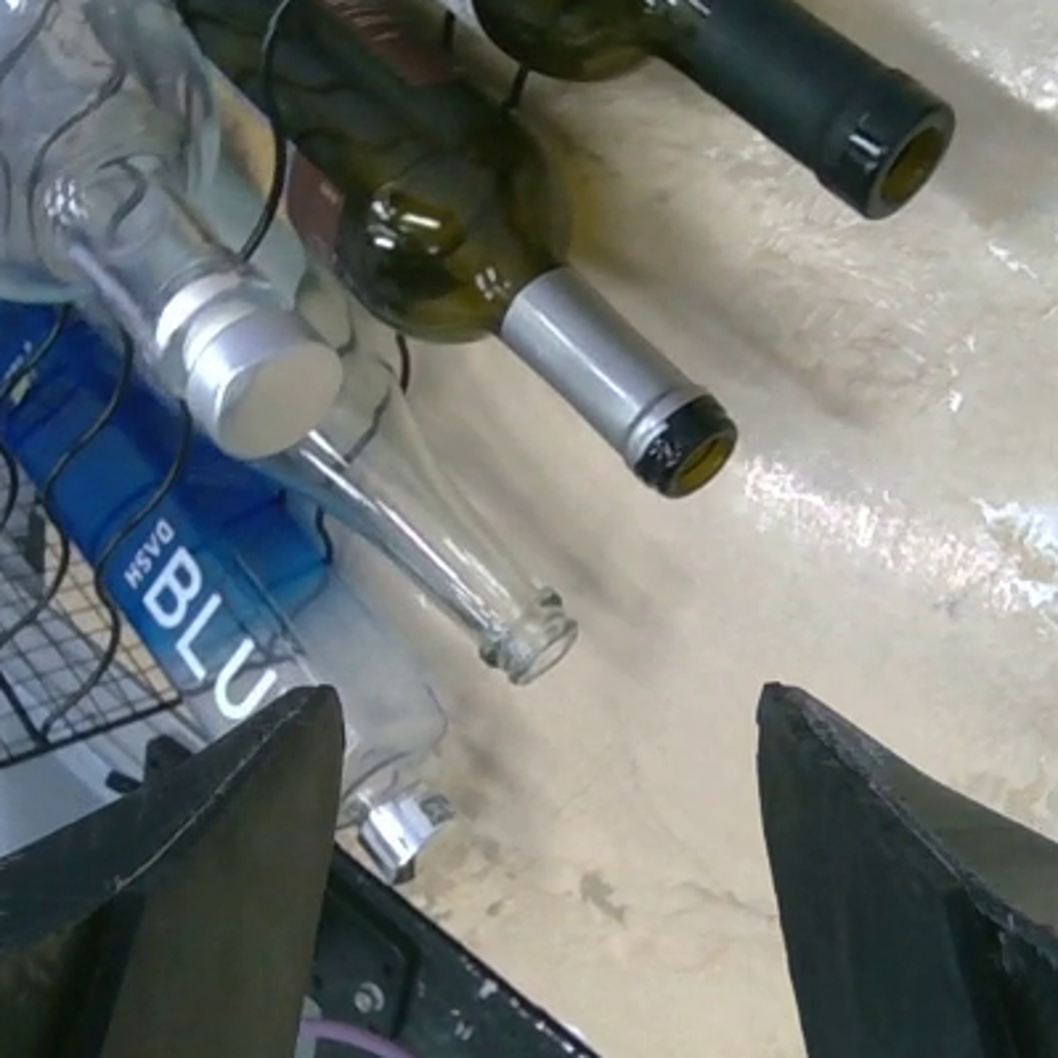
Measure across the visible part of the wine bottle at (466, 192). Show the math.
True span ≈ 6.9 cm
Endpoints: (360, 299), (527, 132)
Apparent span = √((527 − 360)² + (299 − 132)²) = 236 px
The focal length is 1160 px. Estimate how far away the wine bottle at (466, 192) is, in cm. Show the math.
Distance from the camera = focal length × true span ÷ apparent span = 1160 × 6.9 ÷ 236 = 33.9 cm
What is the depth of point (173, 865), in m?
0.090
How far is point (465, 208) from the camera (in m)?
0.327
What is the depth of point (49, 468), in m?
0.480
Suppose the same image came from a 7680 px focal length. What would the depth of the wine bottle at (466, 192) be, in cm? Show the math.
Distance from the camera = focal length × true span ÷ apparent span = 7680 × 6.9 ÷ 236 = 224.5 cm
